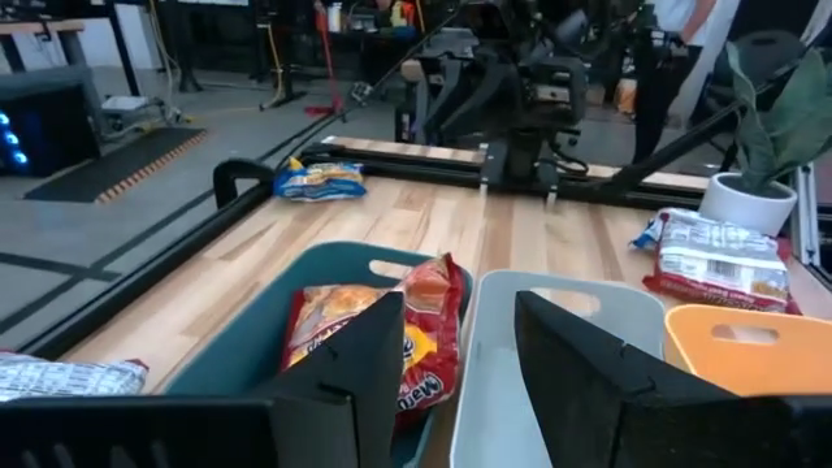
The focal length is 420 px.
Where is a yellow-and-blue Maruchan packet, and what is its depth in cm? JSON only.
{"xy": [328, 181], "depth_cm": 60.8}
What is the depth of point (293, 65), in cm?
444.3
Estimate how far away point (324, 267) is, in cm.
37.3
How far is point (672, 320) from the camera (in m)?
0.306
